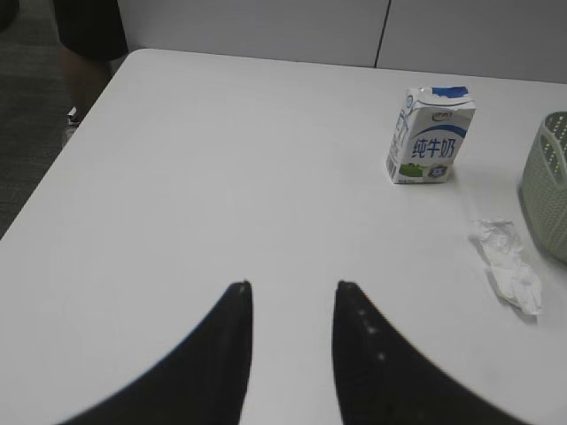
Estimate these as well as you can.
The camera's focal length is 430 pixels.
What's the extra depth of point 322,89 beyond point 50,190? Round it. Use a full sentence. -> Point 322,89 is farther from the camera than point 50,190 by 17 cm.
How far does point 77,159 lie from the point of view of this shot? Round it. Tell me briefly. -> The z-distance from the camera to point 77,159 is 52 cm.
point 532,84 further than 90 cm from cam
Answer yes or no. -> No
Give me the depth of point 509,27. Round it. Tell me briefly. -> The camera's distance to point 509,27 comes out to 65 cm.
